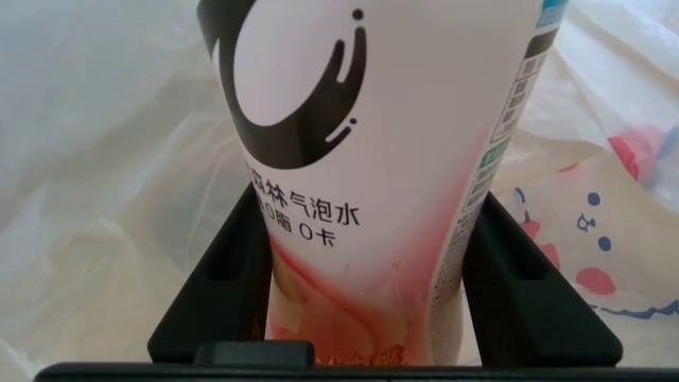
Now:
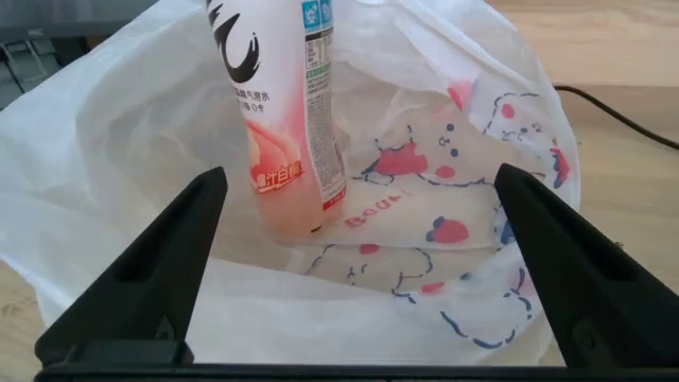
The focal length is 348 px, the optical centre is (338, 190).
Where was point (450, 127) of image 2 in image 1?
[593, 199]
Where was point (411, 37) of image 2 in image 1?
[561, 48]
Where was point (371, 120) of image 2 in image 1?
hidden
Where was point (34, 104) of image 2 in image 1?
out of view
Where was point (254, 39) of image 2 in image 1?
[346, 42]
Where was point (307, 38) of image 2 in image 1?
[522, 47]
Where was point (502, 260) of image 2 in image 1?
out of view
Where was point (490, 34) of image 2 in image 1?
out of view
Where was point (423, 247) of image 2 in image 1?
out of view
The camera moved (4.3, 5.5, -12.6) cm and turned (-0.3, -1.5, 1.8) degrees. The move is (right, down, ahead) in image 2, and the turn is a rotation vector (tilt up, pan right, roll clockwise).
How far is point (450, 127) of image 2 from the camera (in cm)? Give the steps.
Same point in image 1: (593, 199)
Lens distortion: small
Without the rotation = (593, 199) rotated by (0.3, 1.5, -1.8) degrees = (607, 189)
Shift in x = 607 - 450 = 157 px
Pixels from centre = 607 - 338 = 269 px
Depth = (focal length * move right - pixels from centre * move ahead) / shift = (348 * 4.3 - 269 * (-12.6)) / 157 = (1496.4 - (-3389.4)) / 157 = 4885.8 / 157 = 31.1 cm
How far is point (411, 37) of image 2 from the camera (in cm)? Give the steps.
Same point in image 1: (561, 48)
Lens distortion: small
Without the rotation = (561, 48) rotated by (0.3, 1.5, -1.8) degrees = (570, 36)
Shift in x = 570 - 411 = 159 px
Pixels from centre = 570 - 338 = 232 px
Depth = (focal length * move right - pixels from centre * move ahead) / shift = (348 * 4.3 - 232 * (-12.6)) / 159 = (1496.4 - (-2923.2)) / 159 = 4419.6 / 159 = 27.8 cm
